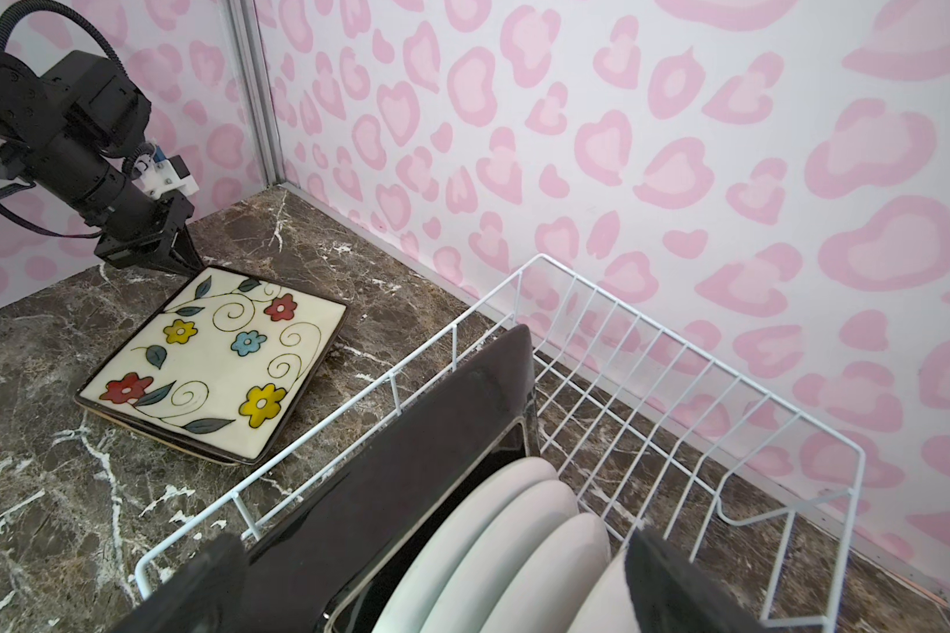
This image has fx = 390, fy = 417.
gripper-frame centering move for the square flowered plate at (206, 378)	Left by 10 in and down by 5 in
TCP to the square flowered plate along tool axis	11 in
